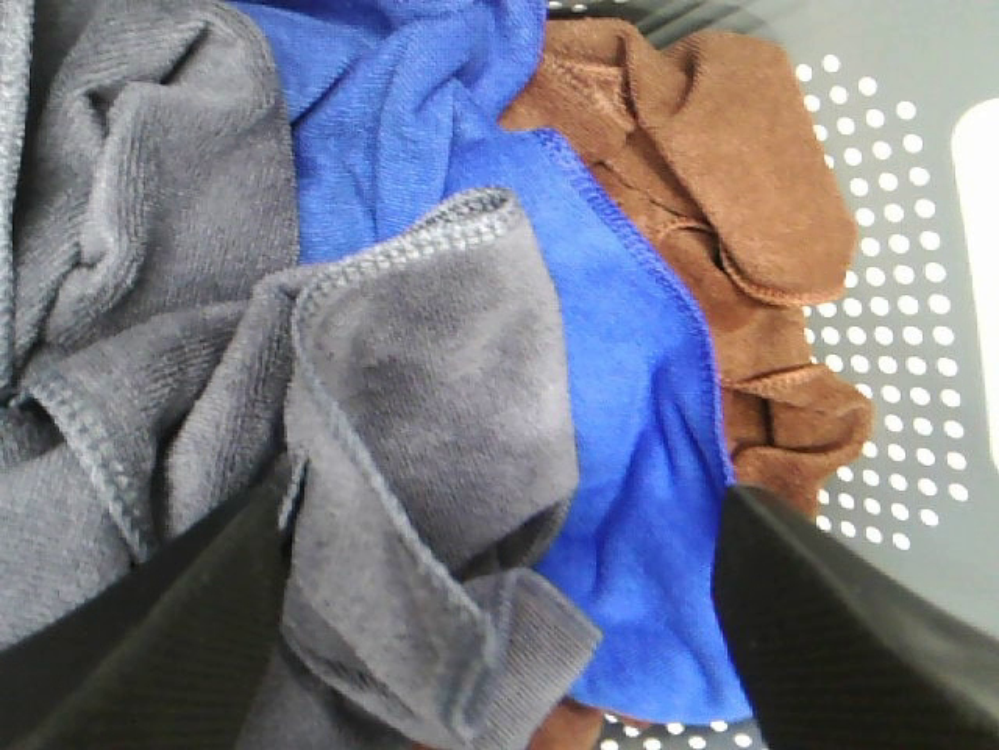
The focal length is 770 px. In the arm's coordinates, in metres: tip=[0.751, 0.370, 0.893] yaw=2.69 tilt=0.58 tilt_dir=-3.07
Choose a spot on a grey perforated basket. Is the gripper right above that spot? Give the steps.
Grey perforated basket: pixel (907, 155)
Spot straight below the gripper: (354, 457)
Offset right in the picture ≈ 0.175 m
Offset up in the picture ≈ 0.082 m
Picture right, in the arm's axes = (cos(yaw), sin(yaw)) = (cos(2.69), sin(2.69)) = (-0.900, 0.436)
Picture up, in the arm's axes = (-sin(yaw), cos(yaw)) = (-0.436, -0.900)
Move = offset right * picture right + offset up * picture up = 0.175 * (-0.900, 0.436) + 0.082 * (-0.436, -0.900) = (-0.193, 0.002) m
Goal = tip + move = (0.751, 0.370) + (-0.193, 0.002) = (0.558, 0.372) m
Length of the move = sqrt((-0.193)^2 + 0.002^2) = 0.193 m
Lined up (within 0.02 m)? 0.193 >= 0.02, so no
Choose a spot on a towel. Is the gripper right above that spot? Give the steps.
Towel: pixel (406, 391)
Spot straight below the gripper: (354, 457)
Offset right in the picture ≈ 0.013 m
Offset up in the picture ≈ 0.014 m
Picture right, in the arm's axes = (cos(yaw), sin(yaw)) = (cos(2.69), sin(2.69)) = (-0.900, 0.436)
Picture up, in the arm's axes = (-sin(yaw), cos(yaw)) = (-0.436, -0.900)
Move = offset right * picture right + offset up * picture up = 0.013 * (-0.900, 0.436) + 0.014 * (-0.436, -0.900) = (-0.018, -0.007) m
Goal = tip + move = (0.751, 0.370) + (-0.018, -0.007) = (0.733, 0.363) m
Length of the move = sqrt((-0.018)^2 + (-0.007)^2) = 0.019 m
Lined up (within 0.02 m)? 0.019 < 0.02, so yes
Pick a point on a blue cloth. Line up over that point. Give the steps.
Blue cloth: pixel (625, 391)
Spot straight below the gripper: (354, 457)
Offset right in the picture ≈ 0.112 m
Offset up in the picture ≈ 0.003 m
Picture right, in the arm's axes = (cos(yaw), sin(yaw)) = (cos(2.69), sin(2.69)) = (-0.900, 0.436)
Picture up, in the arm's axes = (-sin(yaw), cos(yaw)) = (-0.436, -0.900)
Move = offset right * picture right + offset up * picture up = 0.112 * (-0.900, 0.436) + 0.003 * (-0.436, -0.900) = (-0.102, 0.046) m
Goal = tip + move = (0.751, 0.370) + (-0.102, 0.046) = (0.649, 0.416) m
Length of the move = sqrt((-0.102)^2 + 0.046^2) = 0.112 m
Lined up before the move (within 0.02 m)? 0.112 >= 0.02, so no
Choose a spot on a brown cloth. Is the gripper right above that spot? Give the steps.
Brown cloth: pixel (718, 171)
Spot straight below the gripper: (354, 457)
Offset right in the picture ≈ 0.132 m
Offset up in the picture ≈ 0.077 m
Picture right, in the arm's axes = (cos(yaw), sin(yaw)) = (cos(2.69), sin(2.69)) = (-0.900, 0.436)
Picture up, in the arm's axes = (-sin(yaw), cos(yaw)) = (-0.436, -0.900)
Move = offset right * picture right + offset up * picture up = 0.132 * (-0.900, 0.436) + 0.077 * (-0.436, -0.900) = (-0.152, -0.012) m
Goal = tip + move = (0.751, 0.370) + (-0.152, -0.012) = (0.599, 0.358) m
Length of the move = sqrt((-0.152)^2 + (-0.012)^2) = 0.152 m
Lined up (within 0.02 m)? 0.152 >= 0.02, so no
